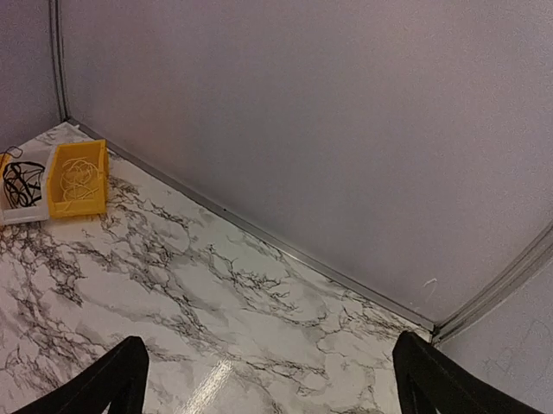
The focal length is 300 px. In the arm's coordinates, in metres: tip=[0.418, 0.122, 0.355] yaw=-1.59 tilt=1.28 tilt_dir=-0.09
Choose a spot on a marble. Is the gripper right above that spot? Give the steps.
Marble: pixel (246, 332)
Spot straight below the gripper: below the image
Error right in the image ≈ 0.040 m
Error up in the image ≈ 0.153 m
Image right, in the arm's axes = (cos(yaw), sin(yaw)) = (cos(-1.59), sin(-1.59)) = (-0.019, -1.000)
Image up, in the arm's axes = (-sin(yaw), cos(yaw)) = (1.000, -0.019)
Move = error right * image right + error up * image up = 0.040 * (-0.019, -1.000) + 0.153 * (1.000, -0.019) = (0.152, -0.043) m
Target = tip + move = (0.418, 0.122) + (0.152, -0.043) = (0.570, 0.079) m
Distance to move = sqrt(0.152^2 + (-0.043)^2) = 0.158 m
Lined up (within 0.02 m)? 0.158 >= 0.02, so no
